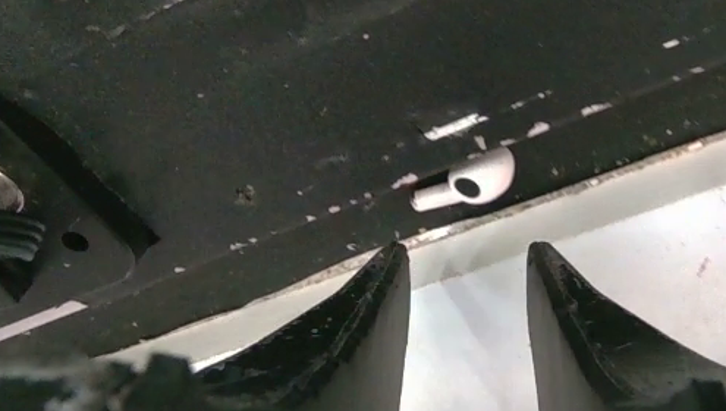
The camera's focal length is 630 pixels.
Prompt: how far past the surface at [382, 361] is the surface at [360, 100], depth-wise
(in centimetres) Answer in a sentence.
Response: Depth difference is 2.2 centimetres.

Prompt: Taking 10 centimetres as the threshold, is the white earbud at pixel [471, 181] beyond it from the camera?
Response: yes

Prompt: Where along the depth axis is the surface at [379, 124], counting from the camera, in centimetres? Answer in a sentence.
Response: It's about 14.1 centimetres away.

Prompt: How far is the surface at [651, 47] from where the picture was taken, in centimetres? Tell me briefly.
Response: About 12.1 centimetres.

